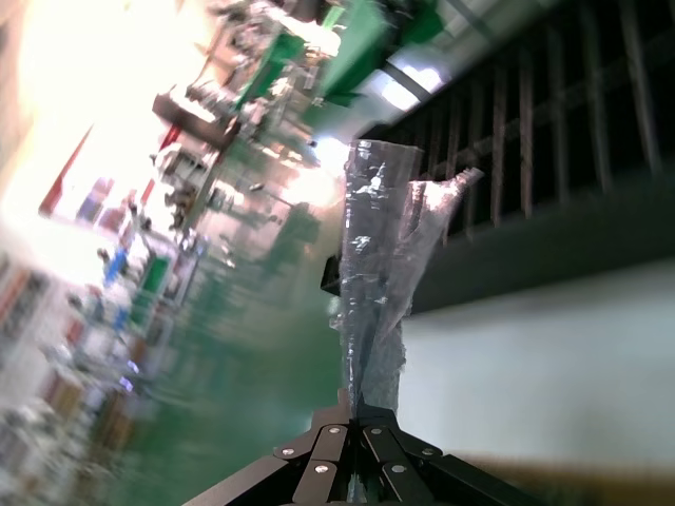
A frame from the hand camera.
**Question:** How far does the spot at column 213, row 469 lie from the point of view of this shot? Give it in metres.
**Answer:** 3.08 metres

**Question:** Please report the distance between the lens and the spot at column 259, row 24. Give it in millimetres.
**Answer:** 5616 millimetres

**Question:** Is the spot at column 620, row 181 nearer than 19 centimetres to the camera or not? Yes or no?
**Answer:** no

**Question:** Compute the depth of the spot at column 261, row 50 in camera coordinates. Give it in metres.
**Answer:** 5.93 metres

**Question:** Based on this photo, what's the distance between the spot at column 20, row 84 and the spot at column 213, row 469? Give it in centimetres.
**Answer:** 617 centimetres

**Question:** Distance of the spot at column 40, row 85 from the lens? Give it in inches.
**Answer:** 237 inches

